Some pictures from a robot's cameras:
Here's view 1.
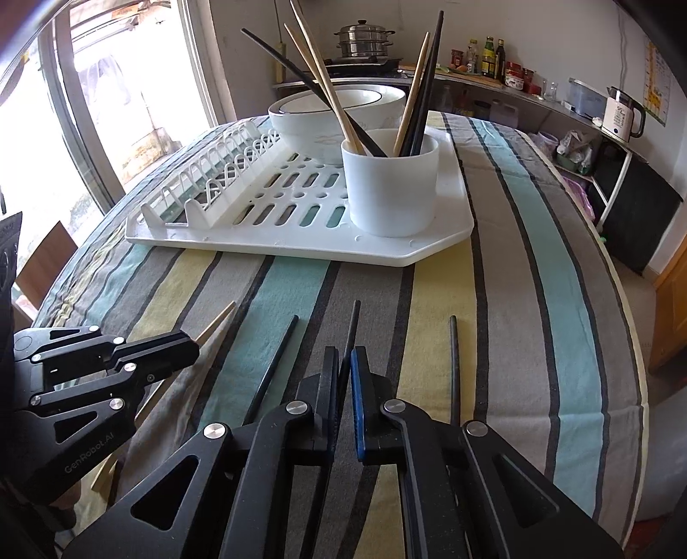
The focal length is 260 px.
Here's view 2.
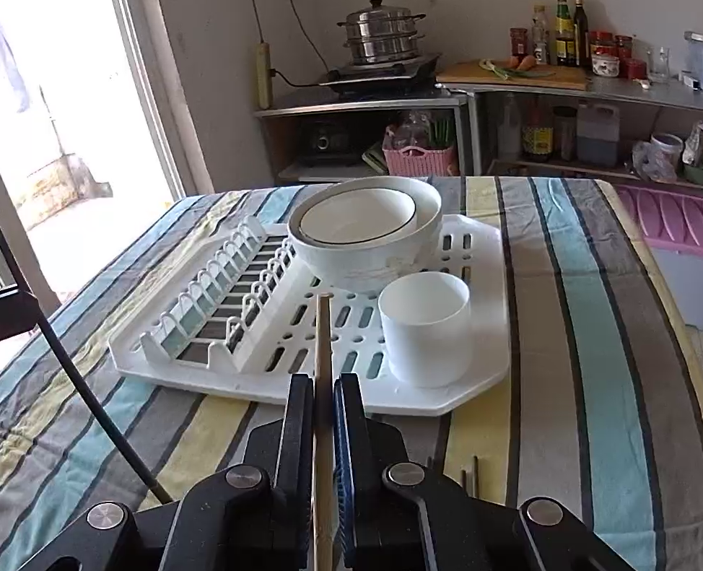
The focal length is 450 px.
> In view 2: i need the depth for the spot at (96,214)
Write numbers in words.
two hundred ninety-three centimetres
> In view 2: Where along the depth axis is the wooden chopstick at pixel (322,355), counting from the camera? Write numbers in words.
thirteen centimetres
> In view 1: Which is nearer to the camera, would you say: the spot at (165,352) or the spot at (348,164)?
the spot at (165,352)
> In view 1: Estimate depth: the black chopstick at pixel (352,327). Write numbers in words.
sixteen centimetres
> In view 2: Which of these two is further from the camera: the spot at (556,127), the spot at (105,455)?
the spot at (556,127)
